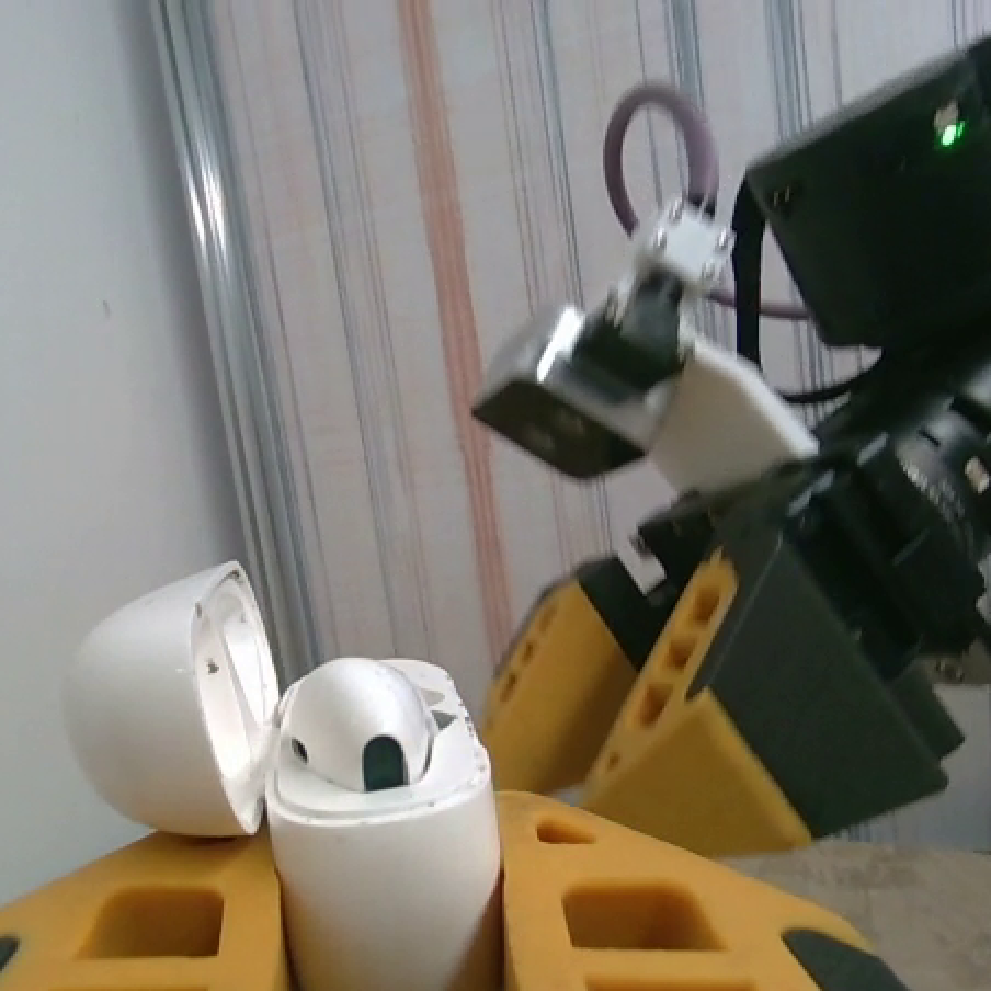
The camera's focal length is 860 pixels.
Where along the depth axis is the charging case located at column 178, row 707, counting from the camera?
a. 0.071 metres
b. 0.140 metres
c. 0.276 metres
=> a. 0.071 metres
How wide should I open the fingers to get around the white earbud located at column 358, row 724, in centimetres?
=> 1.4 centimetres
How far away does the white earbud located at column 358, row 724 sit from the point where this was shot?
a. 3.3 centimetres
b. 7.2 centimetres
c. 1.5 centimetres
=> b. 7.2 centimetres
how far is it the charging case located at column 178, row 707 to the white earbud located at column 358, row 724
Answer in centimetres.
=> 1.5 centimetres
